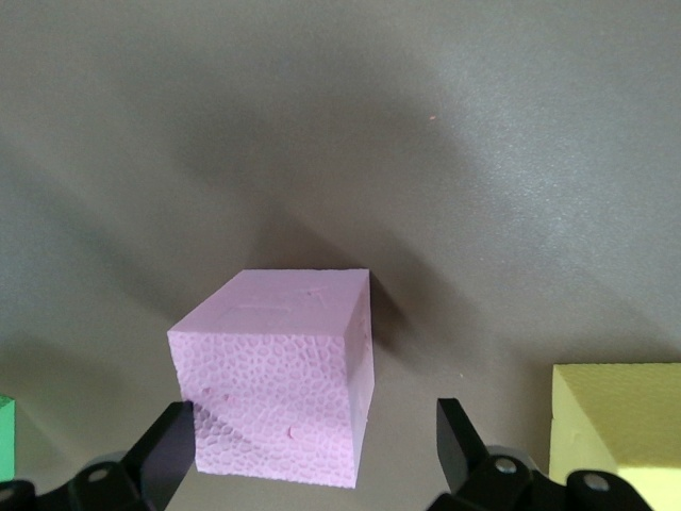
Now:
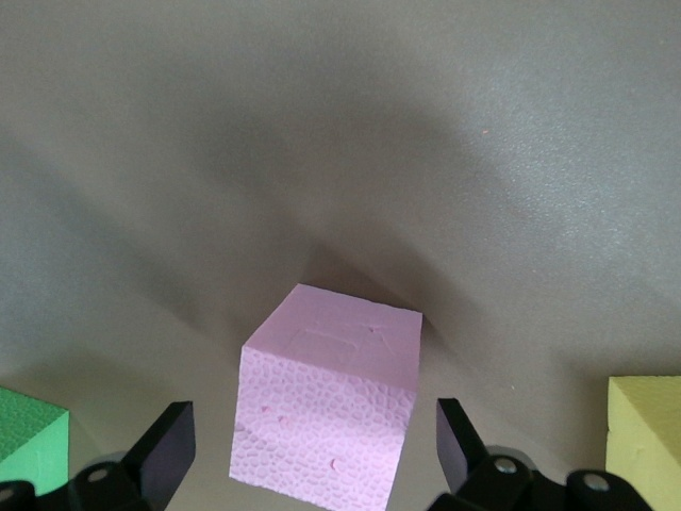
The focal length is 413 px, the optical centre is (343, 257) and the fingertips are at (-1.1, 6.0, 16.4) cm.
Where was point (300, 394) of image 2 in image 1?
[235, 367]
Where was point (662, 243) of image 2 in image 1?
[603, 232]
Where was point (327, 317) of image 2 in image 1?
[264, 291]
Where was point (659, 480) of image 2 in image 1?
[590, 461]
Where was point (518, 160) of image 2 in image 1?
[465, 147]
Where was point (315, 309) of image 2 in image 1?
[254, 287]
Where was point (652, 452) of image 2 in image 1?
[586, 436]
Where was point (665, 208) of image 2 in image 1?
[606, 198]
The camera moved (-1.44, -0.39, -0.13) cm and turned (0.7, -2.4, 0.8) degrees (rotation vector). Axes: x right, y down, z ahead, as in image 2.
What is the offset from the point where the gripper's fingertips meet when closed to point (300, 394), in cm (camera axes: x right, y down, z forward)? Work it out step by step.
Same point in image 1: (235, 367)
Lens distortion: small
Without the rotation = (235, 367) rotated by (-0.7, 2.4, -0.8) degrees = (255, 373)
Disparity in x = 255 - 300 = -45 px
Pixels from centre = 255 - 343 = -88 px
Depth = (focal length * move right - pixels from centre * move ahead) / disparity = (413 * (-1.44) - (-88) * (-0.13)) / (-45) = (-594.72 - 11.44) / (-45) = -606.16 / (-45) = 13.5 cm
Right of the camera = (x - centre x) * depth / focal length = (300 - 343) * 13.5 / 413 = -1.4 cm
Down from the camera = (y - centre y) * depth / focal length = (394 - 257) * 13.5 / 413 = 4.5 cm
From the fingertips = (right, down, depth) - fingertips = (-1.4, 4.5, 13.5) - (-1.1, 6.0, 16.4) = (-0.3, -1.5, -2.9) cm
Between the fingers? maybe
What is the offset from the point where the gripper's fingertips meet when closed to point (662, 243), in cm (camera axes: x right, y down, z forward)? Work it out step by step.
Same point in image 1: (603, 232)
Lens distortion: small
Without the rotation = (603, 232) rotated by (-0.7, 2.4, -0.8) degrees = (627, 233)
Disparity in x = 627 - 662 = -35 px
Pixels from centre = 627 - 343 = 284 px
Depth = (focal length * move right - pixels from centre * move ahead) / disparity = (413 * (-1.44) - 284 * (-0.13)) / (-35) = (-594.72 - (-36.92)) / (-35) = -557.8 / (-35) = 15.9 cm
Right of the camera = (x - centre x) * depth / focal length = (662 - 343) * 15.9 / 413 = 12.3 cm
Down from the camera = (y - centre y) * depth / focal length = (243 - 257) * 15.9 / 413 = -0.5 cm
From the fingertips = (right, down, depth) - fingertips = (12.3, -0.5, 15.9) - (-1.1, 6.0, 16.4) = (13.4, -6.5, -0.5) cm
Between the fingers? no
